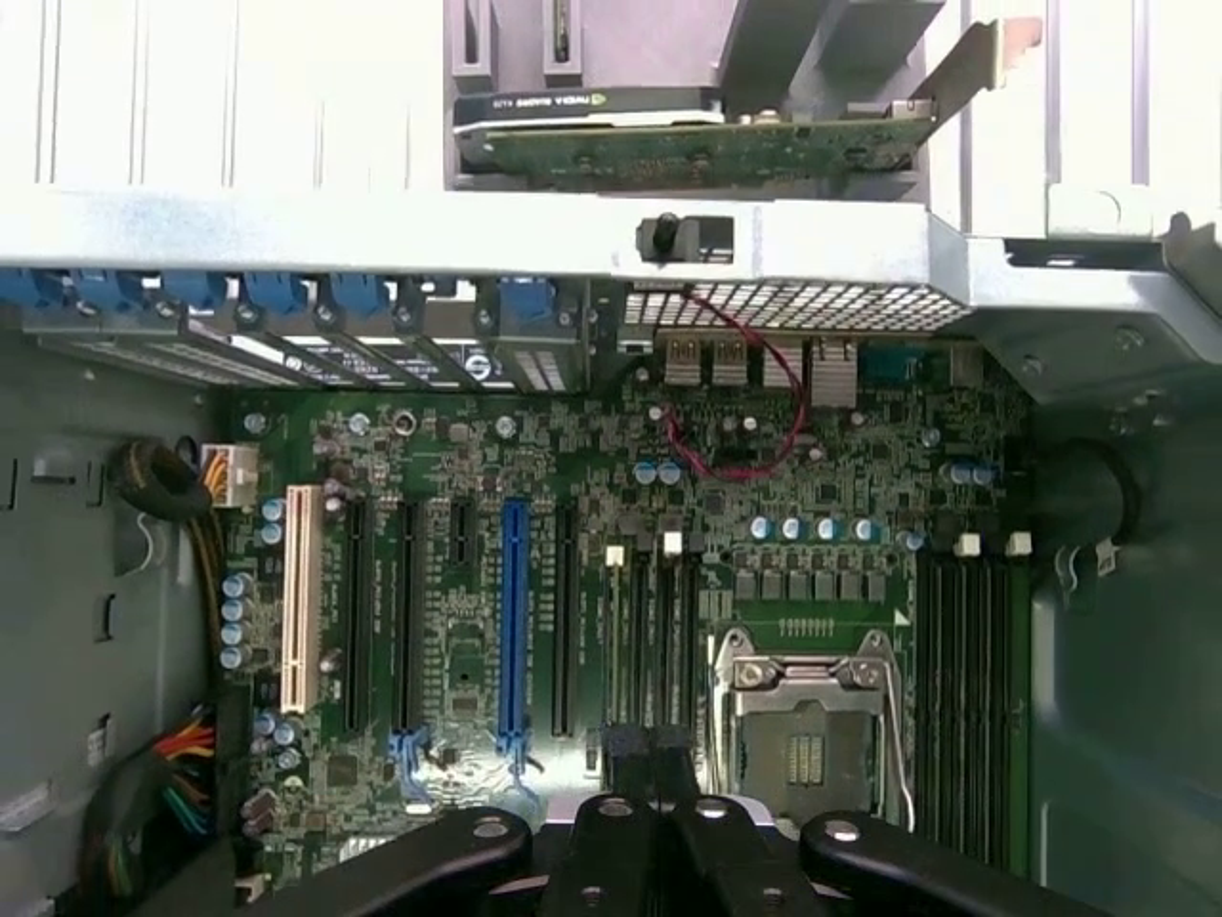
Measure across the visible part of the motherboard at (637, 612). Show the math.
Actual size ≈ 31.8 cm
Edge pixels: (226, 621), (1022, 605)
Size in pixels = √((1022 − 226)² + (621 − 605)²) = 796 px
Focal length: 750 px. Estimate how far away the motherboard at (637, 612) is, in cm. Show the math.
Distance from the camera = focal length × actual size ÷ size in pixels = 750 × 31.8 ÷ 796 = 30.0 cm
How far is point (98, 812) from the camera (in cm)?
22.9
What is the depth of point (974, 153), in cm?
32.3
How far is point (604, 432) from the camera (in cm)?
30.3
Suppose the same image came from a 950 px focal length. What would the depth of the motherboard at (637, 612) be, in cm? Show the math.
Distance from the camera = focal length × actual size ÷ size in pixels = 950 × 31.8 ÷ 796 = 38.0 cm
